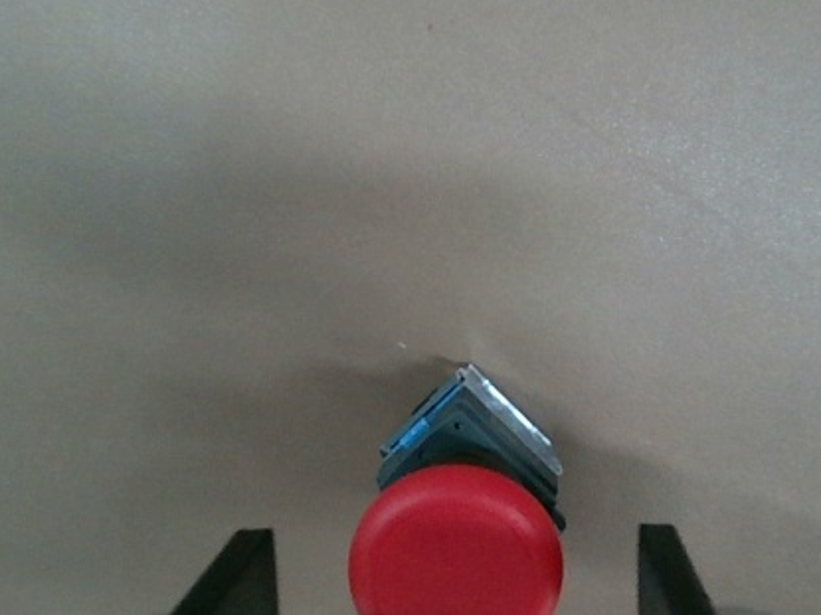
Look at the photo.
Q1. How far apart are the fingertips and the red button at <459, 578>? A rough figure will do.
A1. 0.03 m

